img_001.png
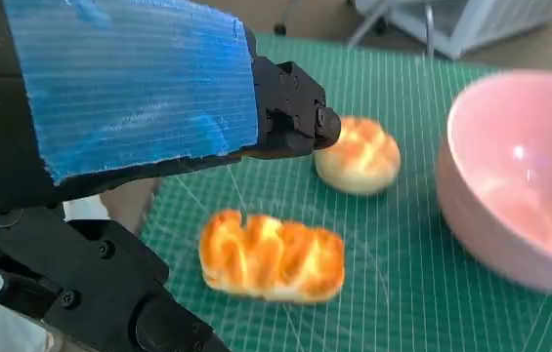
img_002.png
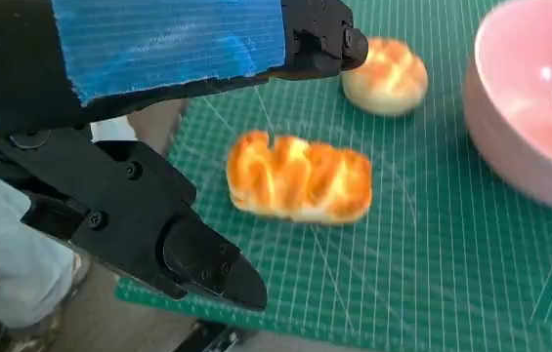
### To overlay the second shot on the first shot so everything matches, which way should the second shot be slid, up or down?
Down

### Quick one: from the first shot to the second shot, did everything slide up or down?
Up

